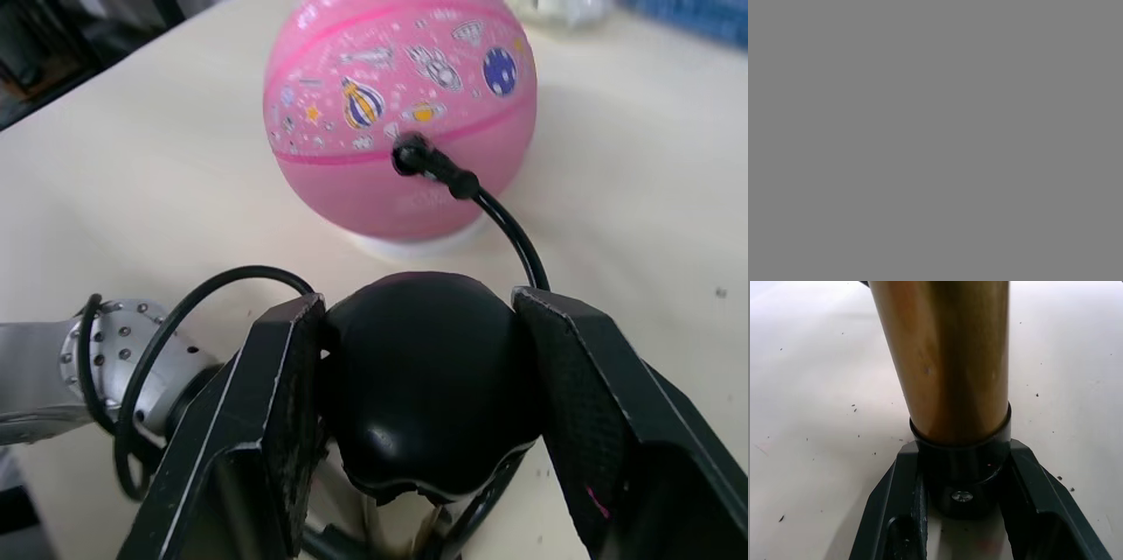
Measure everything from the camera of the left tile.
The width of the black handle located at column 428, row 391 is 3.9 cm.
